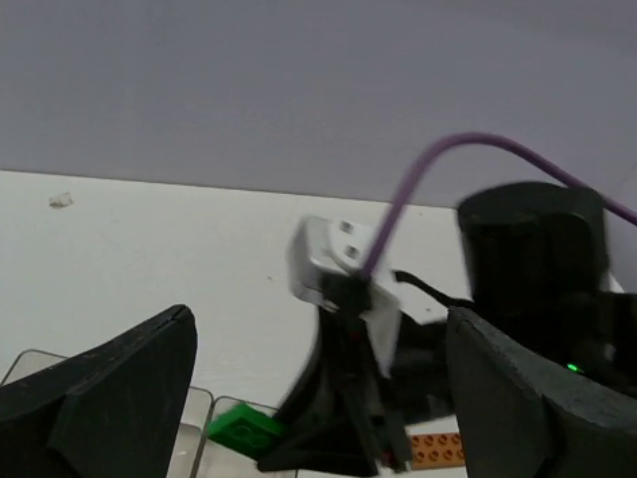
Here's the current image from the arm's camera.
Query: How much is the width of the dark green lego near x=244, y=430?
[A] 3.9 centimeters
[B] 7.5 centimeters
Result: [A]
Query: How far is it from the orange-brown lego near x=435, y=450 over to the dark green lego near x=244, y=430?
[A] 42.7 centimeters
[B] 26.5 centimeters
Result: [B]
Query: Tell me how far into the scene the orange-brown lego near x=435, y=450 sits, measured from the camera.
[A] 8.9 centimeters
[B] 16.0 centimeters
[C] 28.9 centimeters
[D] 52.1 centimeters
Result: [D]
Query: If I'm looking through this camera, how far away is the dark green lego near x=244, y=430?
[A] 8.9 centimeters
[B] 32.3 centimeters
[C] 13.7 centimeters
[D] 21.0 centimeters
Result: [B]
